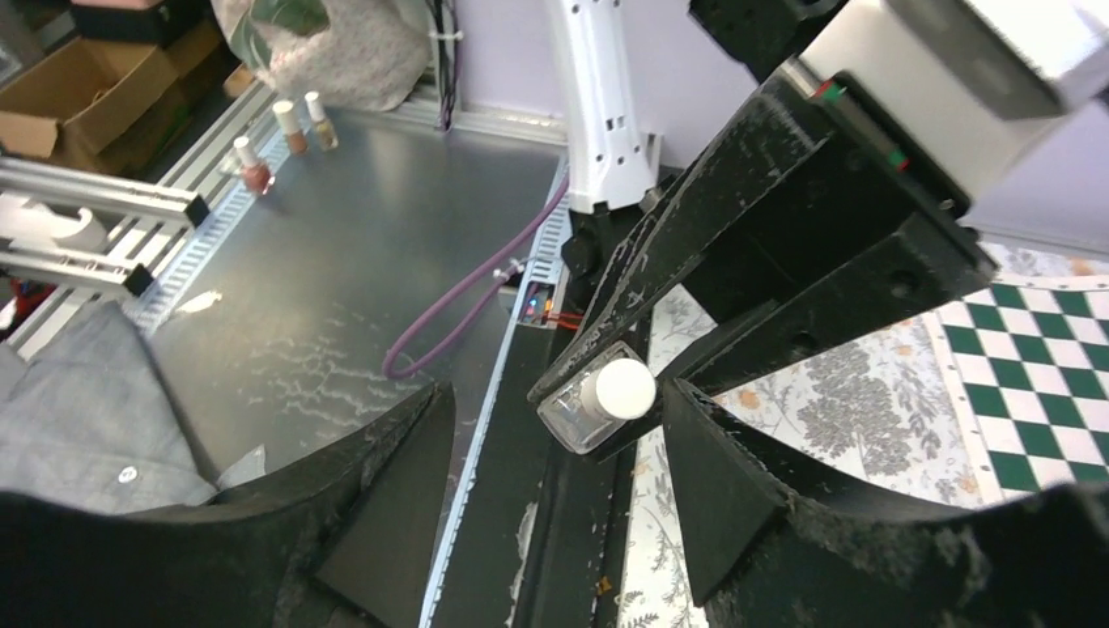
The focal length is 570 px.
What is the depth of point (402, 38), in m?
0.736
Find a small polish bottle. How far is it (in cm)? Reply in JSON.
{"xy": [321, 123], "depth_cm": 69.0}
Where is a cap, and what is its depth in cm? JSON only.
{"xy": [625, 380], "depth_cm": 14.2}
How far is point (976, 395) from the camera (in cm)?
56.3
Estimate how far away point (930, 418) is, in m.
0.545
